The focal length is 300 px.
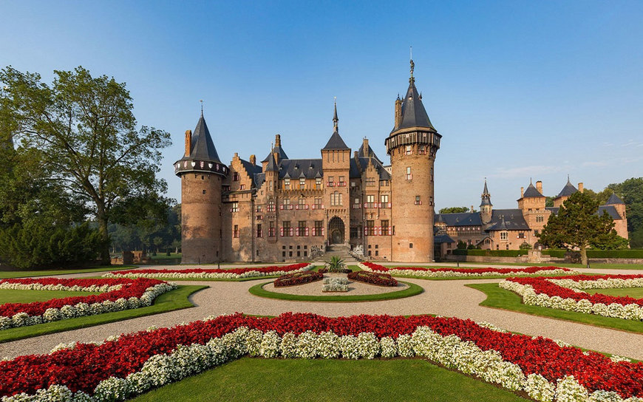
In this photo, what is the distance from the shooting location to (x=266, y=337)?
26.3 feet

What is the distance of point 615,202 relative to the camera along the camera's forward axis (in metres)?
62.9

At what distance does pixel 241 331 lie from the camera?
8359mm

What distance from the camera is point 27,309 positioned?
11.4m

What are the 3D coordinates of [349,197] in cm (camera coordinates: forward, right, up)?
(4556, 426, 50)

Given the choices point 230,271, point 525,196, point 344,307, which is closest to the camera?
point 344,307

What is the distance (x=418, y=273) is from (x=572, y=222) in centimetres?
2460

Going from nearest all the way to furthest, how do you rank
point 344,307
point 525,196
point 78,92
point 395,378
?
1. point 395,378
2. point 344,307
3. point 78,92
4. point 525,196

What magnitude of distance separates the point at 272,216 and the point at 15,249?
91.2 ft

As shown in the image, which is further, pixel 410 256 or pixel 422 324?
pixel 410 256

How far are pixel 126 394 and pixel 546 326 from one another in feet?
41.1

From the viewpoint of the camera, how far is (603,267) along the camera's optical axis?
31.8 metres

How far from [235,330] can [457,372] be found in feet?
18.9

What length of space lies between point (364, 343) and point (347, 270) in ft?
50.0

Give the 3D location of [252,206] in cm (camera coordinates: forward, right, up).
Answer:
(4784, -1086, -87)

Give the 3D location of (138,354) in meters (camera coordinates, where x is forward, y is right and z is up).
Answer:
(6.71, -4.03, -3.38)

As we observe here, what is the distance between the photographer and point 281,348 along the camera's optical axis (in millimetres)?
7750

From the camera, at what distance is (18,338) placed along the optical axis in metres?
9.44

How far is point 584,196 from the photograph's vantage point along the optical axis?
116 feet

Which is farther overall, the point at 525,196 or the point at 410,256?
the point at 525,196

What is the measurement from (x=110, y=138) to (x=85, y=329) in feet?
108

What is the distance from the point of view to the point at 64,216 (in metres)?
34.6

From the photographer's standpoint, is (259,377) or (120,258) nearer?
(259,377)
